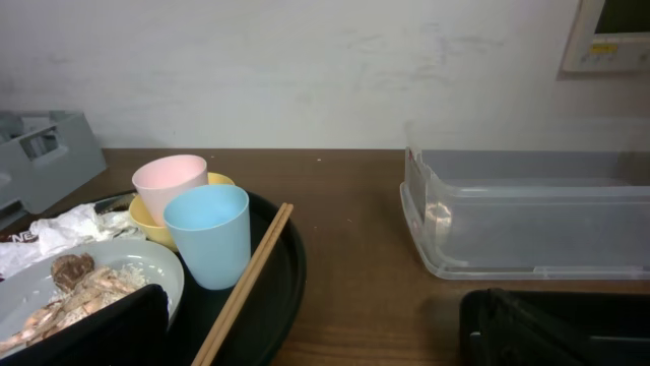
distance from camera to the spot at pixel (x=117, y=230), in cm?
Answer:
37.3cm
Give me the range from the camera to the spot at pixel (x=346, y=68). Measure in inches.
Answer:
21.9in
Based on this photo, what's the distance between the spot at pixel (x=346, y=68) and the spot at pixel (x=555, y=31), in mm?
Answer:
321mm
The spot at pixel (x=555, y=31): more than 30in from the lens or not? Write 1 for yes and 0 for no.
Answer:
0
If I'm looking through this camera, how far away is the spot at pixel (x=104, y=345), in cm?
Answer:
6.9cm
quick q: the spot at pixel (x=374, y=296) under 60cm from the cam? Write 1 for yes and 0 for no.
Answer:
1
